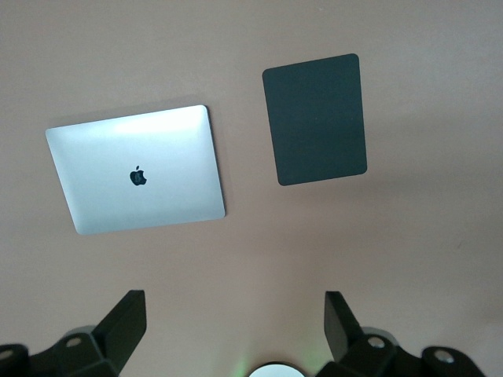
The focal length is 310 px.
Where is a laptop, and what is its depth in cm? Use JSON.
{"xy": [142, 170], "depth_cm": 56.3}
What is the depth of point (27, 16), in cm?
50.8
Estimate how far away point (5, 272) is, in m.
0.64
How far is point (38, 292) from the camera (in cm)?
65.5
